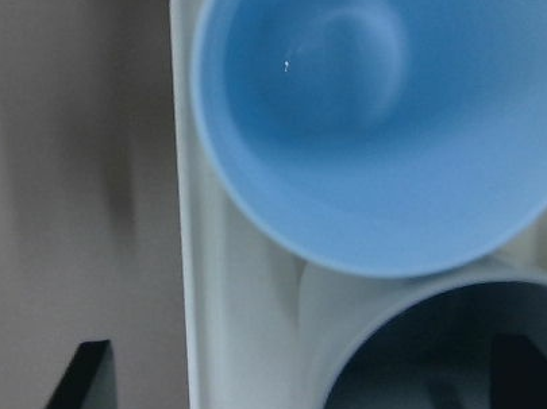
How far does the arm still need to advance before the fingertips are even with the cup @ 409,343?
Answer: Estimated 1.8 in.
